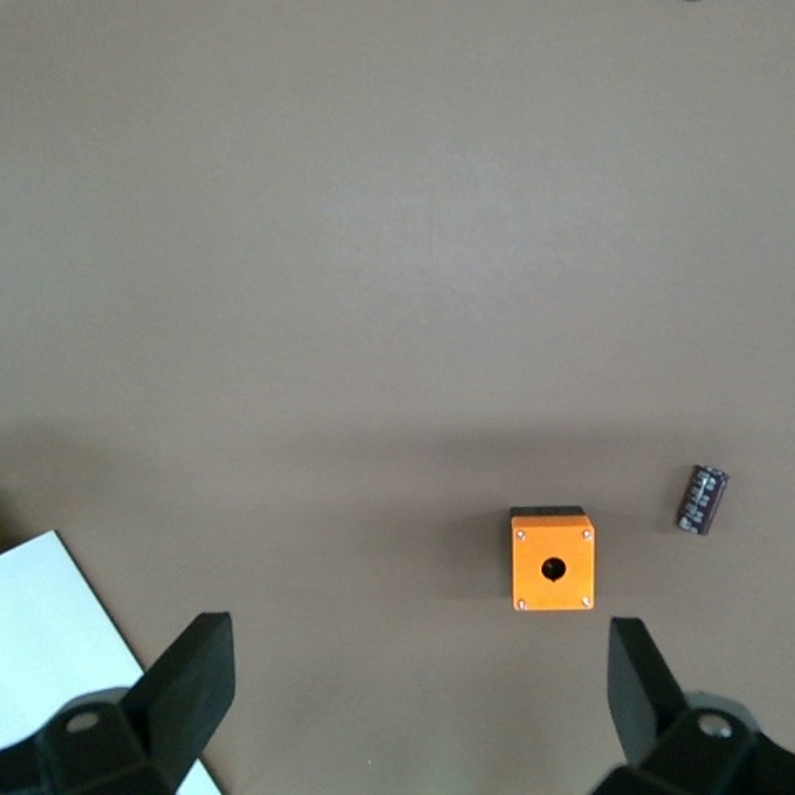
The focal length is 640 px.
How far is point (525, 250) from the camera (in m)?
0.596
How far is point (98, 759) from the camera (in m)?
0.098
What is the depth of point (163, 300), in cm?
60.5
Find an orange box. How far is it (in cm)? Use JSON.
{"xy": [552, 539], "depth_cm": 57.3}
